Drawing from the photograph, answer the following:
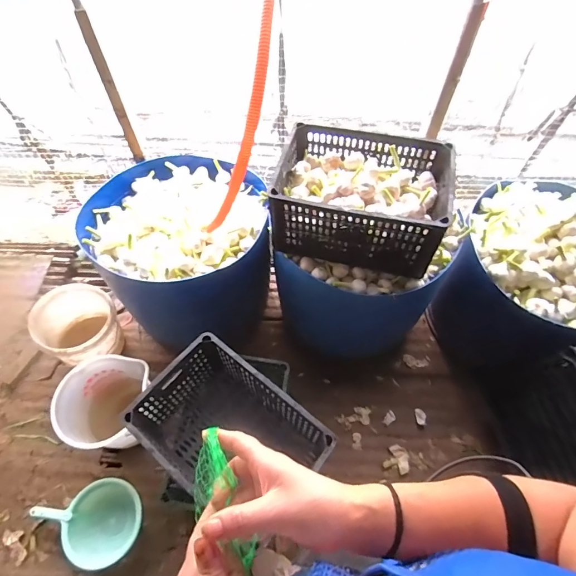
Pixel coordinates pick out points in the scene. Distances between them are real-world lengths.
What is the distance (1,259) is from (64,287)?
0.615 meters

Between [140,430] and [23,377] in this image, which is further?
[23,377]

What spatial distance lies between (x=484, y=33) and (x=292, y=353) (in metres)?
2.236

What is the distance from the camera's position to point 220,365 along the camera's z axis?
1.104m

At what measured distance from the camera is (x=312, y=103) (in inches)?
88.26

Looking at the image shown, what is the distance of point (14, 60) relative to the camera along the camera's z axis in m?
1.836

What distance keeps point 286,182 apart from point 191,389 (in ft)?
2.183

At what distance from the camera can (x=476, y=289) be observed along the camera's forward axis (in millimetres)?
1133

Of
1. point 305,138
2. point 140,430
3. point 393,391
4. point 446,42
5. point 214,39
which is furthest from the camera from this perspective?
point 214,39

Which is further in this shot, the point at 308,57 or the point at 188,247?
the point at 308,57

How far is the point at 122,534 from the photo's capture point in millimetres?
1089

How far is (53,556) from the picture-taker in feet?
3.627

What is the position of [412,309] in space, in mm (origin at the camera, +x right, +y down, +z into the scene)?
(440, 76, 1299)

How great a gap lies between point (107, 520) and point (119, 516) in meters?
0.034

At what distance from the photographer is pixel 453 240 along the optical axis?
1095mm

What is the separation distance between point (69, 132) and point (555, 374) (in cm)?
251.1

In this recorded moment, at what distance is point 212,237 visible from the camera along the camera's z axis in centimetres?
118.5

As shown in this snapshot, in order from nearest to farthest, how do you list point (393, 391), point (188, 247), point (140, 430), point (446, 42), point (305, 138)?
point (140, 430) < point (305, 138) < point (188, 247) < point (393, 391) < point (446, 42)

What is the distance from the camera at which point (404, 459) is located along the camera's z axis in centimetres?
122.2

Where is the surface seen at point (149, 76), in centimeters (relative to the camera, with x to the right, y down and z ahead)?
(-77.3, -117.6, 204.6)

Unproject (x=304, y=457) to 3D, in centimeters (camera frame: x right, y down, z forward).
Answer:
(4.5, 46.5, 100.9)

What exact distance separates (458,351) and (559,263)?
0.403m
